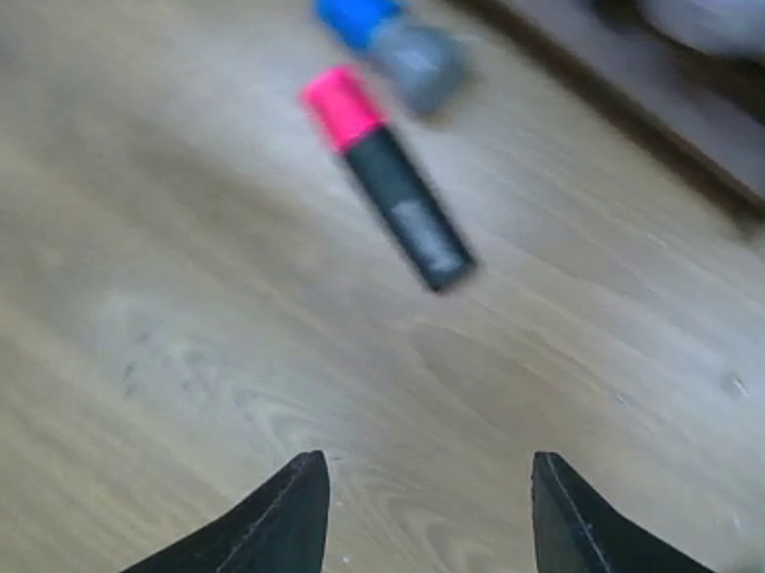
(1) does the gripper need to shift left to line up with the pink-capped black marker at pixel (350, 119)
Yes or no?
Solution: yes
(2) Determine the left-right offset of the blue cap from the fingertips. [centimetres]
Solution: left: 3.7 centimetres
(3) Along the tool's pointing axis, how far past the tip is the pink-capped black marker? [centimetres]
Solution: 21.1 centimetres
